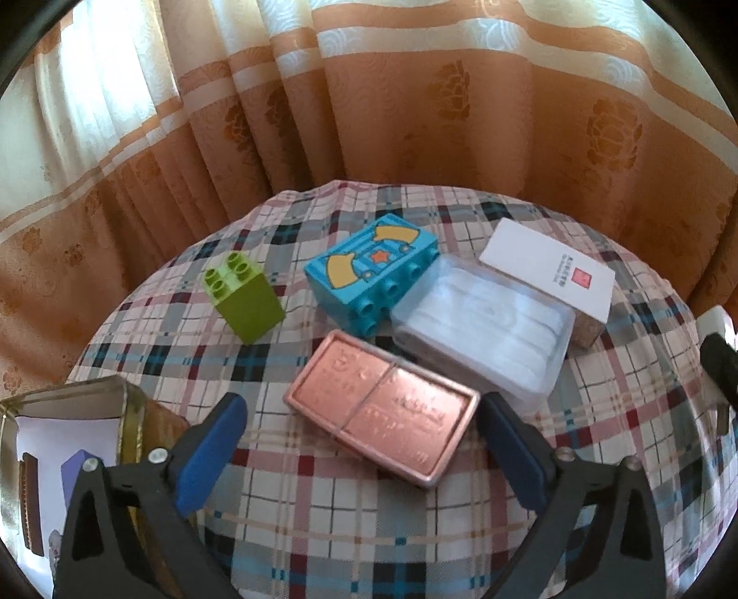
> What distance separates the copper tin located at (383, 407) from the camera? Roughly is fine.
104 mm
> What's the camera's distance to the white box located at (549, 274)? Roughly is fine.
116 mm
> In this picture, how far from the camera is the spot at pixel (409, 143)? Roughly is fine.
296 mm
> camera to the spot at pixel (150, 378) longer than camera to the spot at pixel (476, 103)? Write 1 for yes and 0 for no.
0
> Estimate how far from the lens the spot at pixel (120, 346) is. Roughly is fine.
167 mm
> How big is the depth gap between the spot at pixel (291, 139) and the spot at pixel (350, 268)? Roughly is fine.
212 mm
